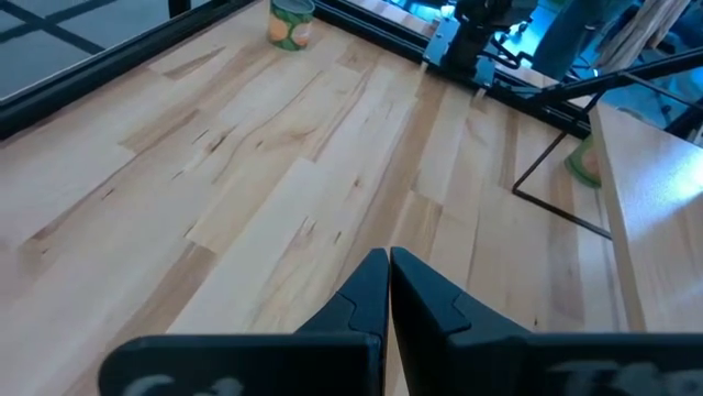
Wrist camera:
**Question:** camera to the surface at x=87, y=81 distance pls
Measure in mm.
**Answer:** 377 mm

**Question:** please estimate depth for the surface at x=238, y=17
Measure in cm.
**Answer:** 55.8 cm

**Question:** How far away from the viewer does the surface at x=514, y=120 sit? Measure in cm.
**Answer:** 59.0 cm

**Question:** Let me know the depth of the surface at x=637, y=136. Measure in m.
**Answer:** 0.337 m

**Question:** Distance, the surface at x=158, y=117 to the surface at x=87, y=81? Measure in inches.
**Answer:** 3.2 in

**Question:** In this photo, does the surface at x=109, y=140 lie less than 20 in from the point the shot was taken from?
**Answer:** yep

